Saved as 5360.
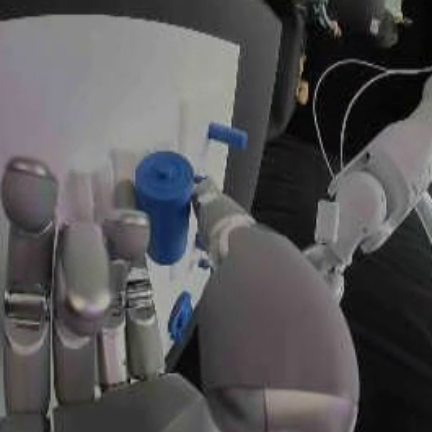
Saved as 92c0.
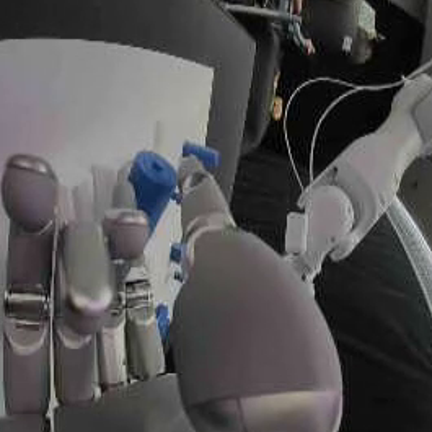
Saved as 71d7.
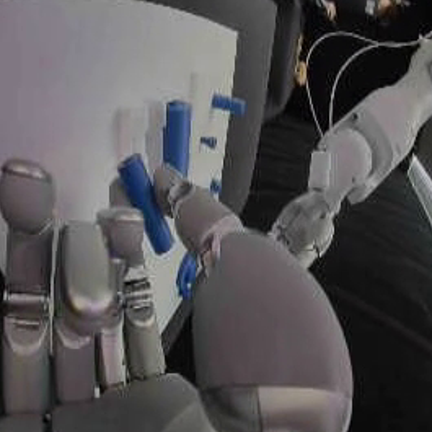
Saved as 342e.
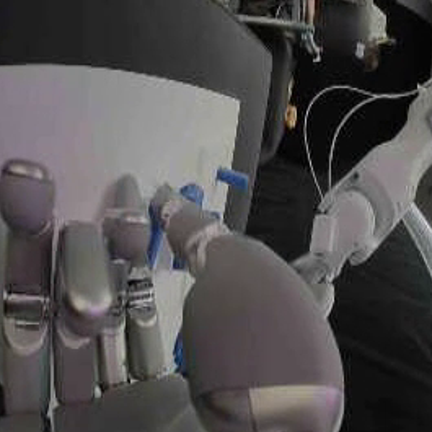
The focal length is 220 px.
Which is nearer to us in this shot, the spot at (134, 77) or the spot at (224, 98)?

The spot at (134, 77).

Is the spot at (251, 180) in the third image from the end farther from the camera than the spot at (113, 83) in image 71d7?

Yes.

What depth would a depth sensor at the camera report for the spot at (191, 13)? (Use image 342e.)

17.0 cm.

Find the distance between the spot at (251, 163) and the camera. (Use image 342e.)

61.6 cm.

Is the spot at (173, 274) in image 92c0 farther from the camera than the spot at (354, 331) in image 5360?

No.

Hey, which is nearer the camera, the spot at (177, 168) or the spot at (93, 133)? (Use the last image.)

The spot at (93, 133).

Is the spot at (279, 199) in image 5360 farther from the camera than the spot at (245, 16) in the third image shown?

Yes.

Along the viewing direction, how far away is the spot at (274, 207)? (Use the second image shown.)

185.4 cm.

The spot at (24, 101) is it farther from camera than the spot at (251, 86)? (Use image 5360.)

No.

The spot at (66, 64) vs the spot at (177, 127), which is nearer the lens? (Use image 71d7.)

The spot at (66, 64).

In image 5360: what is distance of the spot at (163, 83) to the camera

15.5 cm.

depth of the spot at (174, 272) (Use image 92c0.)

33.9 cm.

